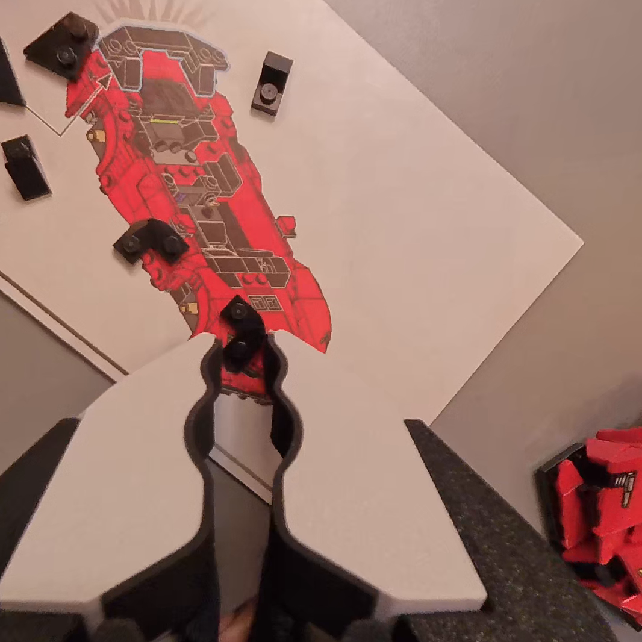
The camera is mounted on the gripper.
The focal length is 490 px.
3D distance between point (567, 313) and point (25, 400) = 7 inches
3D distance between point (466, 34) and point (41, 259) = 6 inches
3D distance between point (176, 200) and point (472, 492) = 4 inches
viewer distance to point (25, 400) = 5 inches
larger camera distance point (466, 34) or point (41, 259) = point (466, 34)
